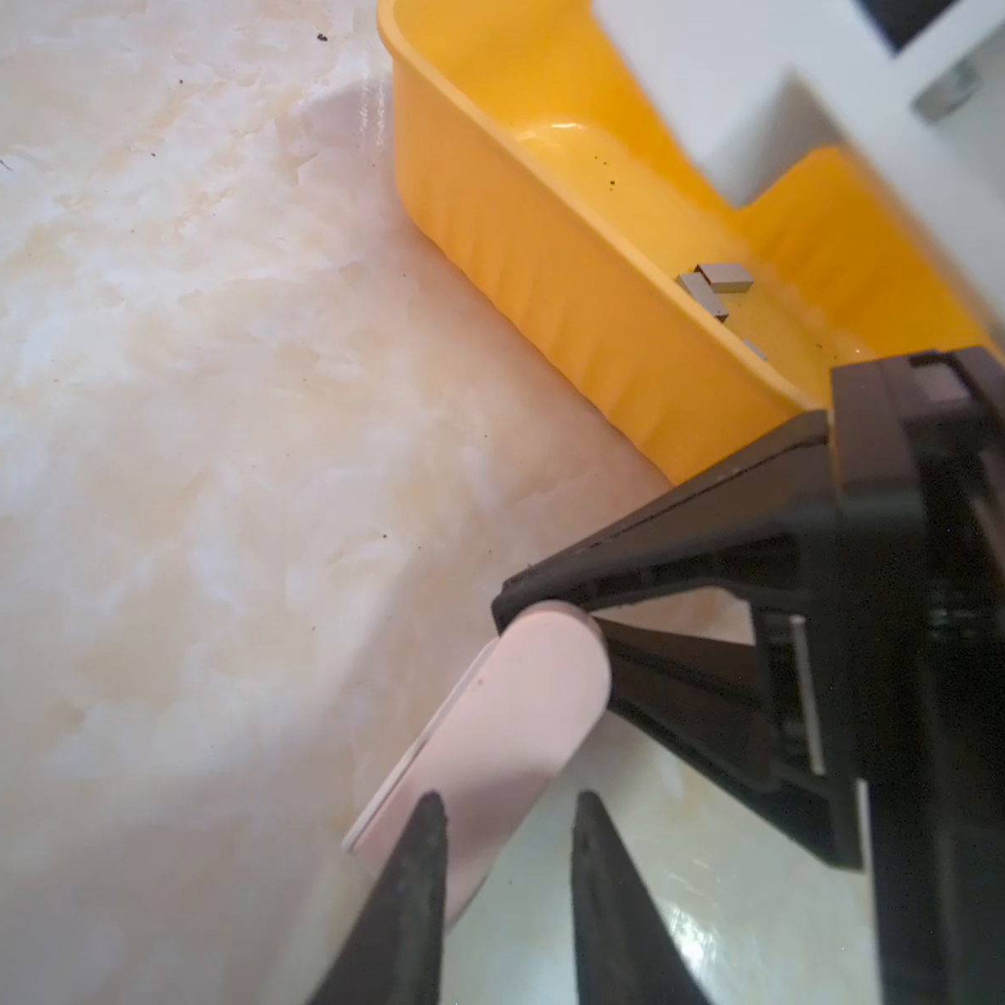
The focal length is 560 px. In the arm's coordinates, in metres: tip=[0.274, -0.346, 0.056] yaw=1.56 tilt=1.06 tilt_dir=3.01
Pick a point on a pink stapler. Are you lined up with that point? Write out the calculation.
Pink stapler: at (505, 695)
Going straight down, the gripper lands at: (487, 832)
Error right in the picture ≈ 0.002 m
Error up in the picture ≈ 0.022 m
Picture right, in the arm's axes = (cos(yaw), sin(yaw)) = (cos(1.56), sin(1.56)) = (0.011, 1.000)
Picture up, in the arm's axes = (-sin(yaw), cos(yaw)) = (-1.000, 0.011)
Move = error right × picture right + error up × picture up = 0.002 × (0.011, 1.000) + 0.022 × (-1.000, 0.011) = (-0.022, 0.002) m
New position = tip + move = (0.274, -0.346) + (-0.022, 0.002) = (0.252, -0.344) m
Length of the move = √((-0.022)² + 0.002²) = 0.022 m
Lined up (within 0.02 m)? 0.022 ≥ 0.02, so no
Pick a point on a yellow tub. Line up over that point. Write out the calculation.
Yellow tub: at (551, 260)
Going straight down, the gripper lands at: (487, 832)
Error right in the picture ≈ 0.016 m
Error up in the picture ≈ 0.149 m
Picture right, in the arm's axes = (cos(yaw), sin(yaw)) = (cos(1.56), sin(1.56)) = (0.011, 1.000)
Picture up, in the arm's axes = (-sin(yaw), cos(yaw)) = (-1.000, 0.011)
Move = error right × picture right + error up × picture up = 0.016 × (0.011, 1.000) + 0.149 × (-1.000, 0.011) = (-0.149, 0.018) m
New position = tip + move = (0.274, -0.346) + (-0.149, 0.018) = (0.125, -0.328) m
Length of the move = √((-0.149)² + 0.018²) = 0.150 m
Lined up before moving (within 0.02 m)? 0.150 ≥ 0.02, so no
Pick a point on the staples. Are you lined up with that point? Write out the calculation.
Staples: at (724, 277)
Going straight down, the gripper lands at: (487, 832)
Error right in the picture ≈ 0.115 m
Error up in the picture ≈ 0.216 m
Picture right, in the arm's axes = (cos(yaw), sin(yaw)) = (cos(1.56), sin(1.56)) = (0.011, 1.000)
Picture up, in the arm's axes = (-sin(yaw), cos(yaw)) = (-1.000, 0.011)
Move = error right × picture right + error up × picture up = 0.115 × (0.011, 1.000) + 0.216 × (-1.000, 0.011) = (-0.215, 0.117) m
New position = tip + move = (0.274, -0.346) + (-0.215, 0.117) = (0.059, -0.229) m
Length of the move = √((-0.215)² + 0.117²) = 0.245 m
Lined up (within 0.02 m)? 0.245 ≥ 0.02, so no
